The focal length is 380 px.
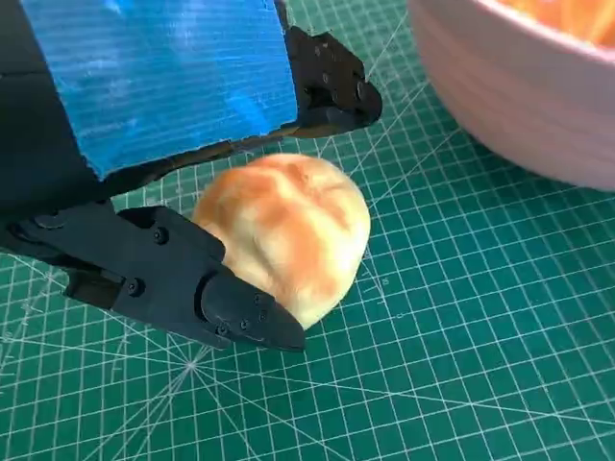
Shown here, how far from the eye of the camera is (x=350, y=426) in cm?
14.3

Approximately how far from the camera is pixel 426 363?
0.495ft

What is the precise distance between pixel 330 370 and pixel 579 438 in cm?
9.3

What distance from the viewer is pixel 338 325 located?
0.161m

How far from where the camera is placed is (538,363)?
5.79 inches

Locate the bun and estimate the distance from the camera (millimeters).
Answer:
(283, 231), 132 millimeters

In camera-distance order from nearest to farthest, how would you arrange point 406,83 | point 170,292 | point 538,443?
point 170,292
point 538,443
point 406,83

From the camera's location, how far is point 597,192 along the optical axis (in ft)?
0.583

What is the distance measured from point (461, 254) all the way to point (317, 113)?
0.336 feet

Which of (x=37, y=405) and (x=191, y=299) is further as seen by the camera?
(x=37, y=405)

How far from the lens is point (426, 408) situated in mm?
144

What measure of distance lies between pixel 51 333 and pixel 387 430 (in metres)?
0.153

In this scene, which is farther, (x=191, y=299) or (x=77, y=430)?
(x=77, y=430)

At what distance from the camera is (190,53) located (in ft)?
0.201

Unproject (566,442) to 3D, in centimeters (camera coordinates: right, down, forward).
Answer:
(9.4, 7.6, 13.5)

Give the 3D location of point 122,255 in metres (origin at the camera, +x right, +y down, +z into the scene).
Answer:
(-0.036, 0.004, 0.073)

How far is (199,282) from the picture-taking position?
0.088m

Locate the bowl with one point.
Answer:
(518,95)

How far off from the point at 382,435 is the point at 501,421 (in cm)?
4.4
